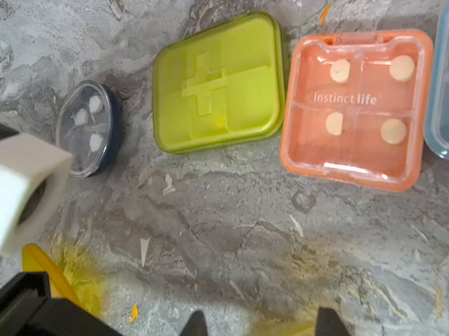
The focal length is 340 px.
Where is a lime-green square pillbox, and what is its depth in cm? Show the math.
Location: (219, 84)
Edges: (208, 30), (227, 144)
Size in the image = √((227 − 208)² + (144 − 30)²) = 116 px
Real size ≈ 6.9 cm
Distance = focal length × real size / size in the image = 340 × 6.9 / 116 = 20.2 cm
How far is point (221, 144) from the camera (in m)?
0.210
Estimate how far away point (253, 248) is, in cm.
20.7
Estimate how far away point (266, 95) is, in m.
0.192
